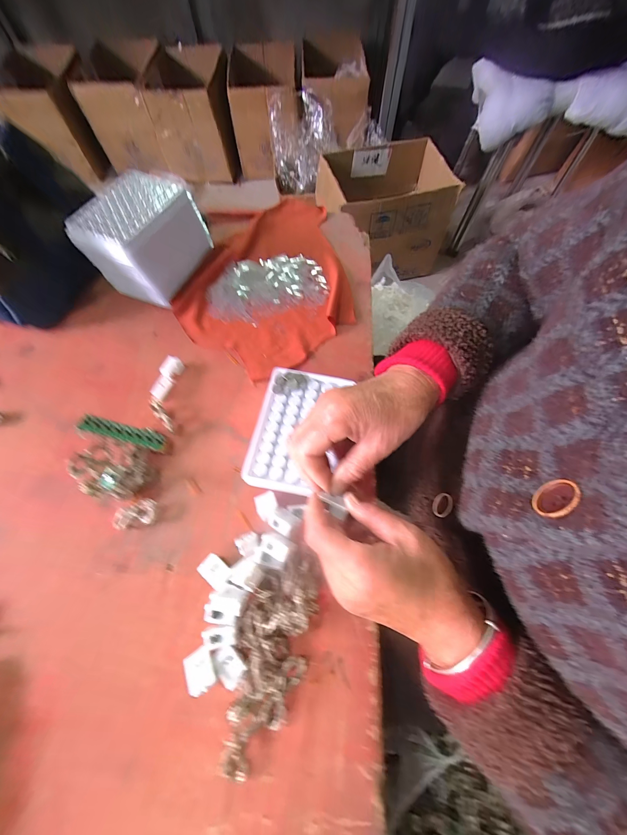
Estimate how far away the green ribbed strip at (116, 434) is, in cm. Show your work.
Opposite edges: (80, 420), (167, 445)
Physical size ≈ 9.5 cm
Apparent size = √((167 − 80)² + (445 − 420)²) = 91 px
Focal length ≈ 300 px
Distance = focal length × physical size ÷ apparent size = 300 × 9.5 ÷ 91 = 31.3 cm
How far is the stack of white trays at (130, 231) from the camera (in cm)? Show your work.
Opposite edges: (105, 186), (189, 278)
Physical size ≈ 16.8 cm
Apparent size = √((189 − 105)² + (278 − 186)²) = 125 px
Distance = focal length × physical size ÷ apparent size = 300 × 16.8 ÷ 125 = 40.3 cm
